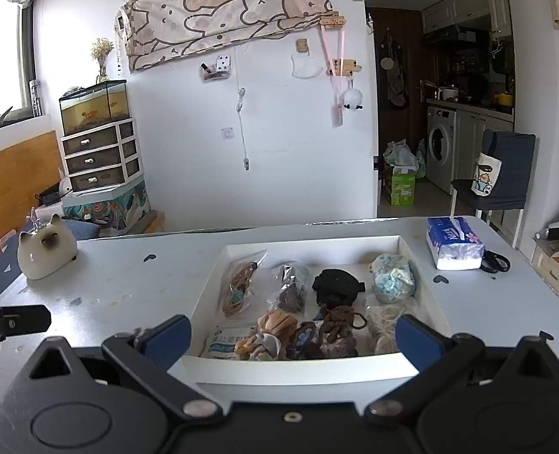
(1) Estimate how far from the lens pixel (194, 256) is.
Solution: 662 mm
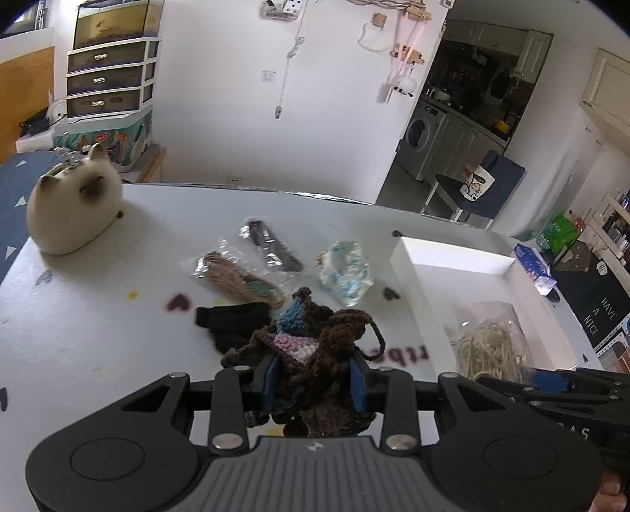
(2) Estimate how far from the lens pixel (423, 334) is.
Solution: 382 mm
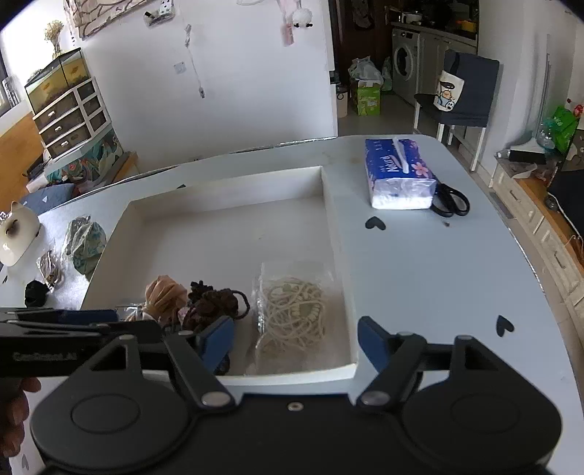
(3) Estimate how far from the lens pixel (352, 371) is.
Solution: 211 mm
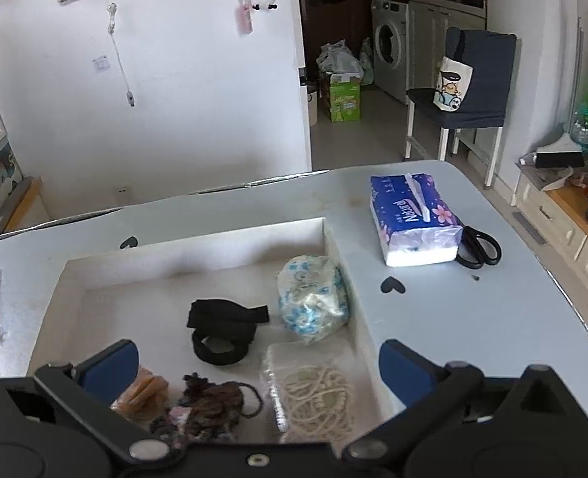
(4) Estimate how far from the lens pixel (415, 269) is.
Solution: 420 mm
